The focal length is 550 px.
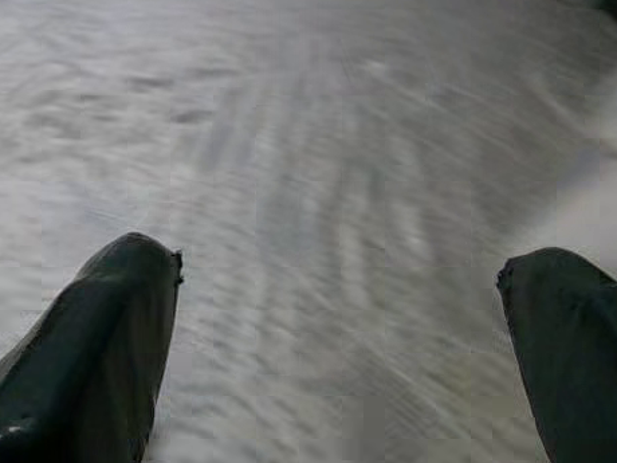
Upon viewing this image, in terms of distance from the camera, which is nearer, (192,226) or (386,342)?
(386,342)

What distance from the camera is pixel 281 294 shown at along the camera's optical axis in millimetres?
419

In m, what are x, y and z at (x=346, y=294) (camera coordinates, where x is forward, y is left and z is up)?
(0.433, -0.029, -0.050)

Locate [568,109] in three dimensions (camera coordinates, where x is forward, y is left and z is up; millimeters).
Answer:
(835, -389, 183)

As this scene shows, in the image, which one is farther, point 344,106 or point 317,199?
point 344,106

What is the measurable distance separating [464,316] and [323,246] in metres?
0.13

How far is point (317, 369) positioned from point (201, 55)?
514 millimetres

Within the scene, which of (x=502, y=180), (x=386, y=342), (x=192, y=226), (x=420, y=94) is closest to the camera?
(x=386, y=342)

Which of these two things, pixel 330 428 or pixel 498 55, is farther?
pixel 498 55

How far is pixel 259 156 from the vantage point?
0.57m

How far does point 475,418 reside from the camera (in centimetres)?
36.6

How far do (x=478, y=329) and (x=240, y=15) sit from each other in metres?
0.66

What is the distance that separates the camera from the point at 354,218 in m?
0.52

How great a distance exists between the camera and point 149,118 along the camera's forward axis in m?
0.59

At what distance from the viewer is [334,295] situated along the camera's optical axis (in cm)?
43.0

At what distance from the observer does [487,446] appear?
35.1cm

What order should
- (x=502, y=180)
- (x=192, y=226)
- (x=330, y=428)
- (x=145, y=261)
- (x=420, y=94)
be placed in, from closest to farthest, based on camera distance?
(x=145, y=261) < (x=330, y=428) < (x=192, y=226) < (x=502, y=180) < (x=420, y=94)

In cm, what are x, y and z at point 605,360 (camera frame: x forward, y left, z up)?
(7.2, -3.9, -1.7)

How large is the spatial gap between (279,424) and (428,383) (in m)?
0.11

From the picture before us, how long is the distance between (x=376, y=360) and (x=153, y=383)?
31.6 centimetres

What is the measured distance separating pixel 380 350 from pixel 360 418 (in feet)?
0.20

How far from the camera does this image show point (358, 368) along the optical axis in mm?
379

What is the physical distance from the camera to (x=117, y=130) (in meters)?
0.56
